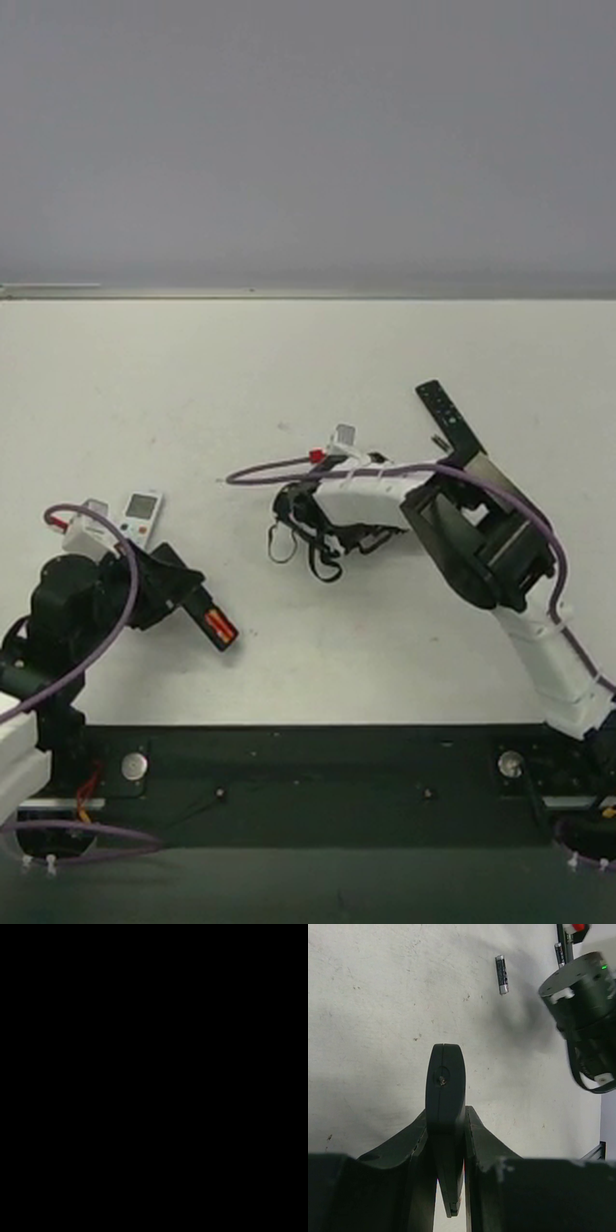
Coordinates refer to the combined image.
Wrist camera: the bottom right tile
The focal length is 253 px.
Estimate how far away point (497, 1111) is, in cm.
30.9
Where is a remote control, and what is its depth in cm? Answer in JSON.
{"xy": [446, 1110], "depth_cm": 8.2}
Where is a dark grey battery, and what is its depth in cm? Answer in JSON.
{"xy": [501, 976], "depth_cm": 29.6}
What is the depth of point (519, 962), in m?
0.339
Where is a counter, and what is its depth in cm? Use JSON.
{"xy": [353, 1020], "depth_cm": 16.8}
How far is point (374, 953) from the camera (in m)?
0.178
